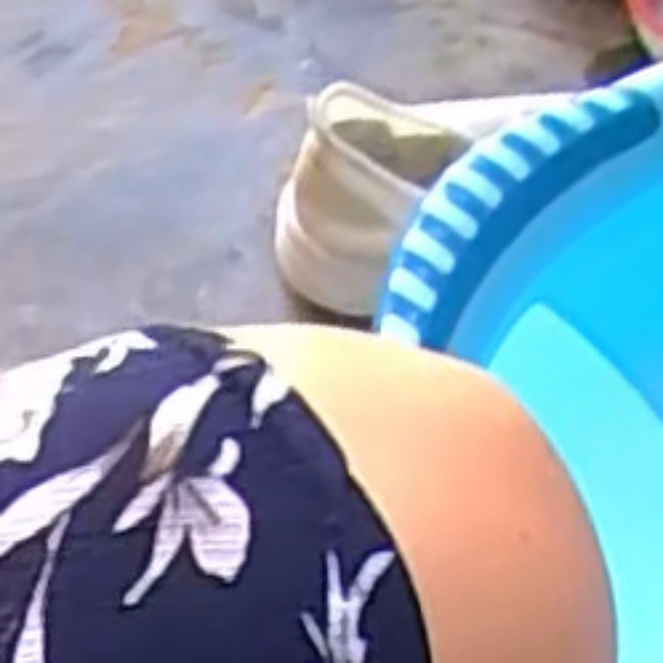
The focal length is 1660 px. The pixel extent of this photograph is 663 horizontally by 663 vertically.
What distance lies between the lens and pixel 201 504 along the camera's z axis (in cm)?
22.7

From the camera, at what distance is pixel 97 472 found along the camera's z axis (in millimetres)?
233

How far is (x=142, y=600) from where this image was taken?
222 millimetres

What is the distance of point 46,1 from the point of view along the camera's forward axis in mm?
898

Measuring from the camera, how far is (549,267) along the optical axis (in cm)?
63.7

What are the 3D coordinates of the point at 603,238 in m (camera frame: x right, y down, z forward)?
(0.106, -0.036, 0.645)

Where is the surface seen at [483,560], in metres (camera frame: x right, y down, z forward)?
(0.022, 0.033, 0.234)

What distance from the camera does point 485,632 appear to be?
0.23 m

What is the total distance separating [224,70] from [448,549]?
65.8 cm

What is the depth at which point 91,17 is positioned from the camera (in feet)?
2.92

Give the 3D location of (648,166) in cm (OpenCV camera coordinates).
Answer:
(11.9, -6.2, 62.5)

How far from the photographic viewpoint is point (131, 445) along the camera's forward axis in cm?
23.4

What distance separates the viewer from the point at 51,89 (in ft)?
2.84

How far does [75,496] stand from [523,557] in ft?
0.21

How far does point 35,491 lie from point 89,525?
10 millimetres

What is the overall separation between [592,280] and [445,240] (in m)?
0.09
